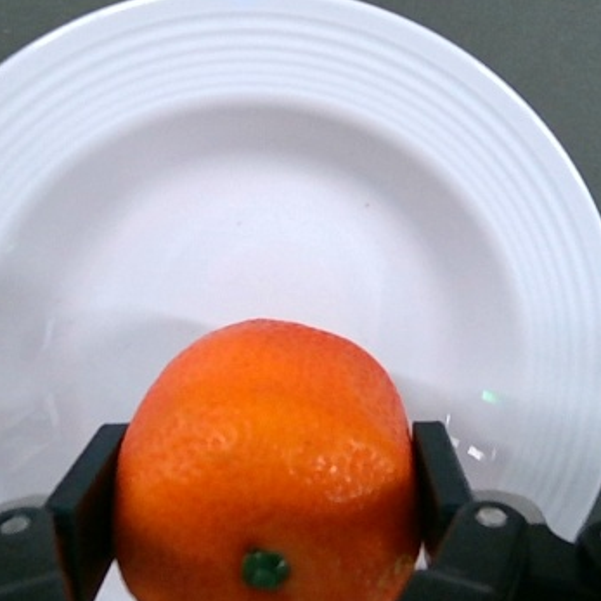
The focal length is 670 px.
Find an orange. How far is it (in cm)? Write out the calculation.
Pixel: (267, 480)
Edges: (116, 477), (413, 477)
Size in the image = 413 - 116 = 297 px
True size ~ 5.8 cm
Distance from the camera = focal length * true size / size in the image = 670 * 5.8 / 297 = 13.1 cm
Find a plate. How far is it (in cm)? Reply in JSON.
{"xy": [201, 158], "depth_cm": 20.3}
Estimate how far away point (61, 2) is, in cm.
20.9
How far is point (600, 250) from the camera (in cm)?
20.2
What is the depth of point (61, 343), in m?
0.21
